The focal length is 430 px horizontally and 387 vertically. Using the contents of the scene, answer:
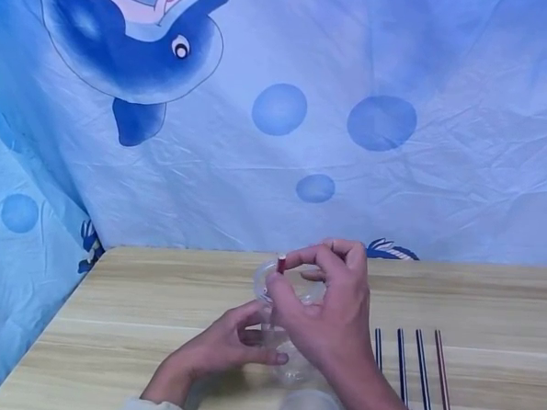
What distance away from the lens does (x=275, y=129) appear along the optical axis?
1.927 feet

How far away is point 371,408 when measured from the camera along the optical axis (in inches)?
11.84

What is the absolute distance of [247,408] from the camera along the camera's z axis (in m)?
0.488

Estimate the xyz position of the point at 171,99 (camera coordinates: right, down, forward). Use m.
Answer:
(-0.131, -0.151, 0.581)

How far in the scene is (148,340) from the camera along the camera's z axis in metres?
0.600

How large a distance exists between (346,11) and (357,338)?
376 mm

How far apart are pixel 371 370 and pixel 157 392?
9.28 inches

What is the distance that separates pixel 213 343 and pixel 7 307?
336 millimetres

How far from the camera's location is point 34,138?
0.701 meters

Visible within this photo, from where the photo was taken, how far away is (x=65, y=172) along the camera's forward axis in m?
0.763

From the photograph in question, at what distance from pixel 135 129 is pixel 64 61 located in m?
0.119

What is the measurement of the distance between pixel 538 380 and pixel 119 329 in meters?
0.566

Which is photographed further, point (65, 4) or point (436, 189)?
point (436, 189)

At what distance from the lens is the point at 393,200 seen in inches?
24.83

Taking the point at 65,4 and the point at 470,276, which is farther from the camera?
the point at 470,276

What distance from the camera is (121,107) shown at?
1.994 feet

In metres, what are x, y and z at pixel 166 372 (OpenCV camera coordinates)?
(-0.115, 0.200, 0.448)

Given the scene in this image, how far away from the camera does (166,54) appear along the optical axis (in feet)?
1.807

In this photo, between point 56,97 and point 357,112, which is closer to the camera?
point 357,112

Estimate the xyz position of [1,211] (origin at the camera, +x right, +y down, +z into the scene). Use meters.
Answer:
(-0.364, 0.012, 0.596)

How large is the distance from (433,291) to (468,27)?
39.1 centimetres
